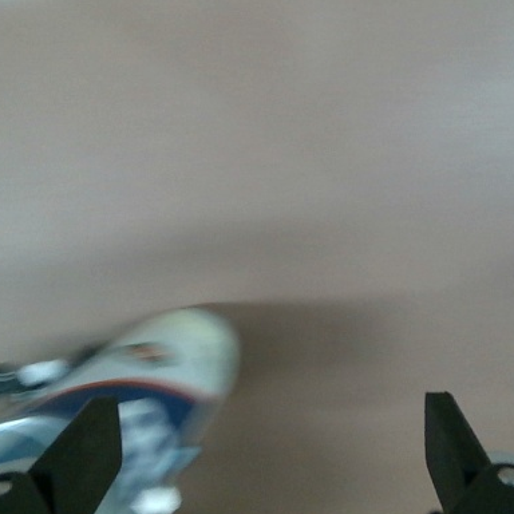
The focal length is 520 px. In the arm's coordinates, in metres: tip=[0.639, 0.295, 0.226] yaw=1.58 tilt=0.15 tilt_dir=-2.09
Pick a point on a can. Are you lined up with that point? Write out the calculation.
Can: at (151, 387)
Going straight down, the gripper lands at: (327, 280)
Gap right in the image ≈ -0.081 m
Gap up in the image ≈ -0.034 m
Image right, in the arm's axes = (cos(yaw), sin(yaw)) = (cos(1.58), sin(1.58)) = (-0.009, 1.000)
Image up, in the arm's axes = (-sin(yaw), cos(yaw)) = (-1.000, -0.009)
Move = gap right × image right + gap up × image up = -0.081 × (-0.009, 1.000) + (-0.034) × (-1.000, -0.009) = (0.035, -0.081) m
Target = tip + move = (0.639, 0.295) + (0.035, -0.081) = (0.674, 0.214) m
Distance to move = √(0.035² + (-0.081)²) = 0.088 m
Lined up (within 0.02 m)? 0.088 ≥ 0.02, so no
